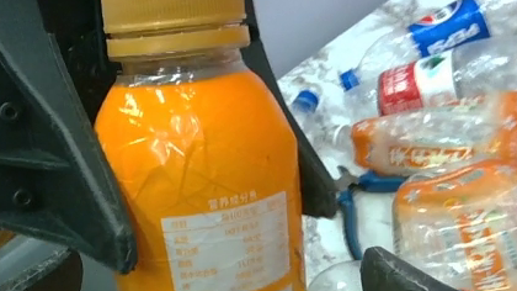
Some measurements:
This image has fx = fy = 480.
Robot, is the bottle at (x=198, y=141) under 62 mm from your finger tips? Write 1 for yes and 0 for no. 1
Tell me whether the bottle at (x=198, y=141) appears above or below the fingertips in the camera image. above
